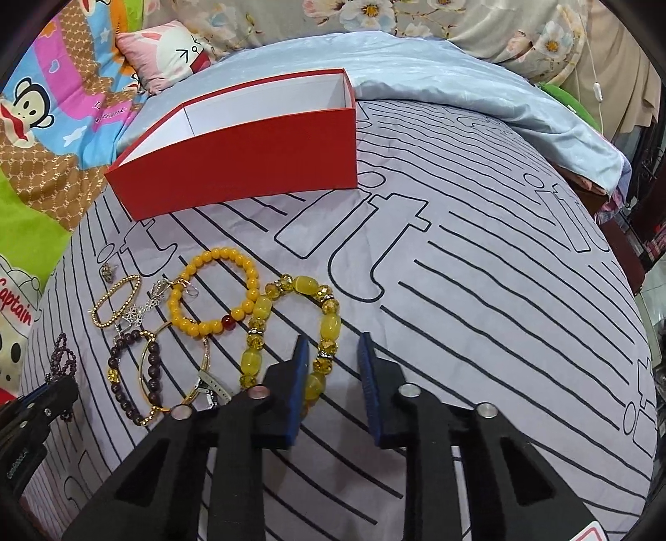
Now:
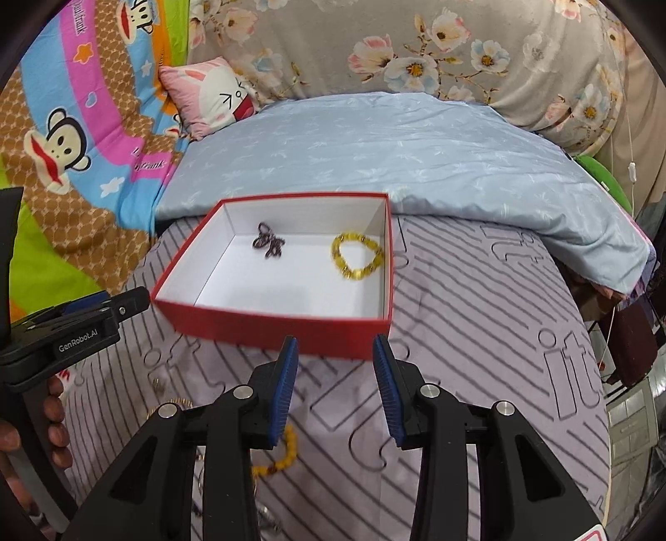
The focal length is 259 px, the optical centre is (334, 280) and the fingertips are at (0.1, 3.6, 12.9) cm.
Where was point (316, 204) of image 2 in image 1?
[274, 87]
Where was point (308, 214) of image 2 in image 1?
[266, 99]
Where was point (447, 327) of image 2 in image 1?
[422, 161]
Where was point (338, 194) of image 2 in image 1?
[295, 75]
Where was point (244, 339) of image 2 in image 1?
[201, 200]
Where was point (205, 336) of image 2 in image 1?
[161, 213]
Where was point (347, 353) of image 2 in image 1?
[314, 185]
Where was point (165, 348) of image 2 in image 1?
[119, 239]
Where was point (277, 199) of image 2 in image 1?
[235, 91]
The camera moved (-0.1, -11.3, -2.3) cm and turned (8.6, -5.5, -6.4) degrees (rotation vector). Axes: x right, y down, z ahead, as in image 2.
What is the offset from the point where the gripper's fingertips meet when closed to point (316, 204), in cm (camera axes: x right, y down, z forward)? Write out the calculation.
Same point in image 1: (274, 87)
Lens distortion: too large to triangulate
Depth: about 31.7 cm
Right of the camera: about -2.2 cm
Down from the camera: about -9.6 cm
From the fingertips = (right, down, depth) - fingertips = (-2.2, -9.6, 31.7) - (0.1, 3.6, 12.9) = (-2.3, -13.2, 18.8) cm
Would closing now pinch that exact spot? no
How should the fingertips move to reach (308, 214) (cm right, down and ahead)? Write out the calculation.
Same point in image 1: (266, 99)
Lens distortion: too large to triangulate
Depth: about 32.9 cm
Right of the camera: about -3.4 cm
Down from the camera: about -8.6 cm
From the fingertips = (right, down, depth) - fingertips = (-3.4, -8.6, 32.9) - (0.1, 3.6, 12.9) = (-3.5, -12.2, 20.0) cm
Would closing now pinch that exact spot? no
